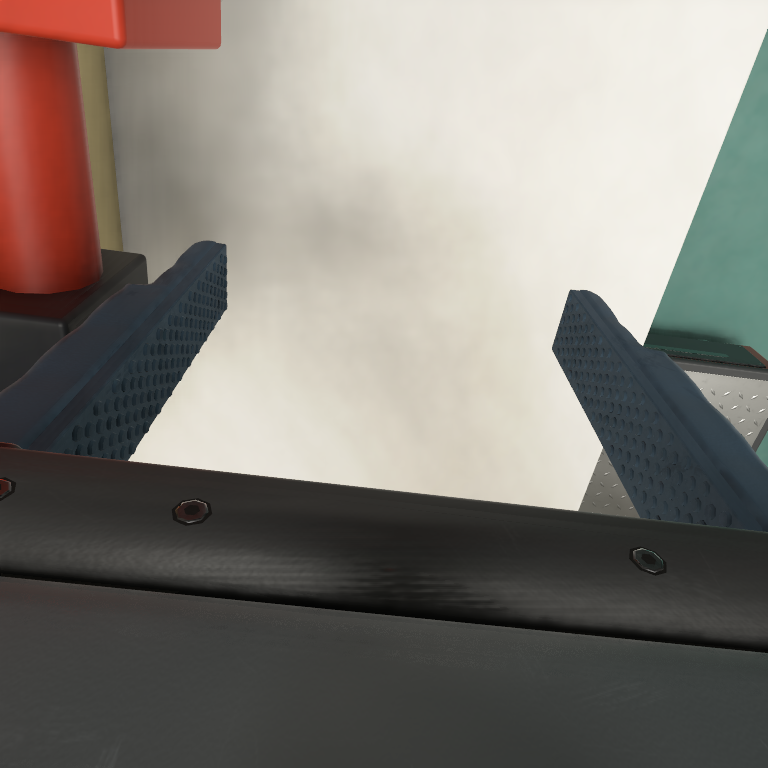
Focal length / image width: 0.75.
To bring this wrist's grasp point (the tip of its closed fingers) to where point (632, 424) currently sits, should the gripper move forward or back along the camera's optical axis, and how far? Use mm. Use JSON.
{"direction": "back", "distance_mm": 60}

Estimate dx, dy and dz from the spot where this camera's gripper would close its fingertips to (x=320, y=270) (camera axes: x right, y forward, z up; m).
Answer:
(-0.041, 0.126, 0.035)

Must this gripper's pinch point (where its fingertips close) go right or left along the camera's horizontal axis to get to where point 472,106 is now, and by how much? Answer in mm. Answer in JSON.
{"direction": "right", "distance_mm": 40}

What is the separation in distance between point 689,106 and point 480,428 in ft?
0.696

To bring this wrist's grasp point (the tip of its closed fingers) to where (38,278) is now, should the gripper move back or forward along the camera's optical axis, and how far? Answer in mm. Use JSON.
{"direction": "back", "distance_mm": 42}

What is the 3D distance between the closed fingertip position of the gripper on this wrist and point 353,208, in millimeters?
128

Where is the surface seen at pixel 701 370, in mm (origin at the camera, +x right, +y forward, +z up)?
(604, 1104, 26)

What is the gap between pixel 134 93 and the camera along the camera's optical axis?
28.8 centimetres

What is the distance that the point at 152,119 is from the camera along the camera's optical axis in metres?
0.294

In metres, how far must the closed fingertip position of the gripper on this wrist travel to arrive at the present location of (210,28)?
0.098

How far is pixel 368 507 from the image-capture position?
7.7cm

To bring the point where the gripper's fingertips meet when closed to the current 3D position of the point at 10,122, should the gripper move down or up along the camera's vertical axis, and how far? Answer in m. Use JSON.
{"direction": "up", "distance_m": 0.034}

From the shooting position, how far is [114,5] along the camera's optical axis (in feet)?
0.366

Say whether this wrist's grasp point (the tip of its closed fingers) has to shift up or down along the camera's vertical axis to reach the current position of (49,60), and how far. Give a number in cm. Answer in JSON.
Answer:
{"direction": "up", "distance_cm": 4.9}

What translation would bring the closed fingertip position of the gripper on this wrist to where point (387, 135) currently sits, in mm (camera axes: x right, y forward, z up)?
(-2, 90, 96)

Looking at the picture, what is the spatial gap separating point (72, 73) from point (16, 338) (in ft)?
0.233

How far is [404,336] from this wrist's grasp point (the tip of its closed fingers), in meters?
0.147

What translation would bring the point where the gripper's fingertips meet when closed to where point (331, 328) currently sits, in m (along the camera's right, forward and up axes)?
(-0.036, 0.144, 0.003)

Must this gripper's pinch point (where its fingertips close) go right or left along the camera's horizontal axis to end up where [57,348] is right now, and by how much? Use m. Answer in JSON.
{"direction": "left", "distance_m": 0.073}
